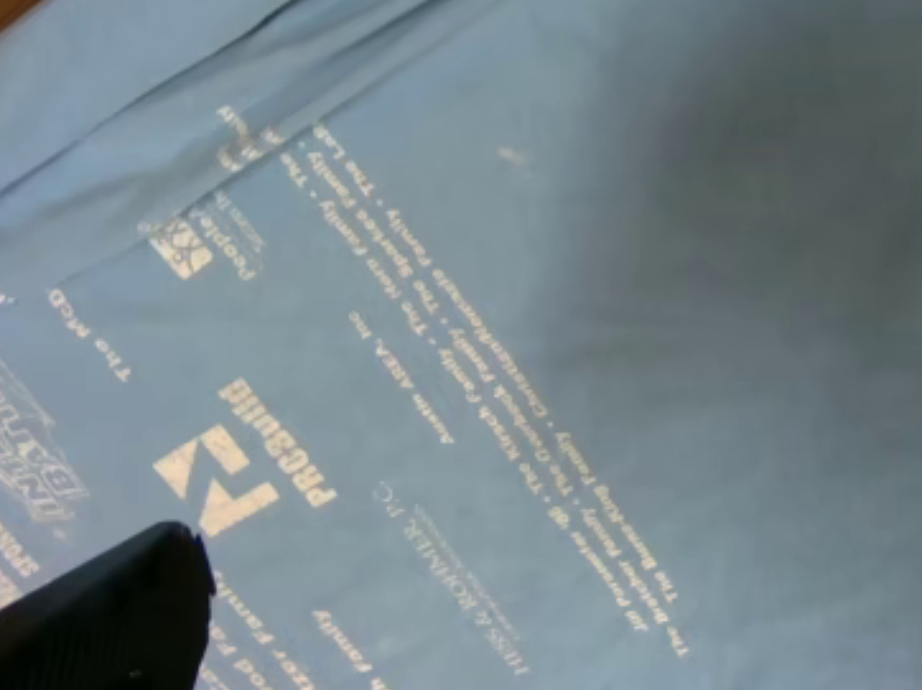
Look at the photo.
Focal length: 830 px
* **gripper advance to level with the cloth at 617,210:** 0.165 metres.
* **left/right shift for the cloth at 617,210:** Right by 0.014 metres.
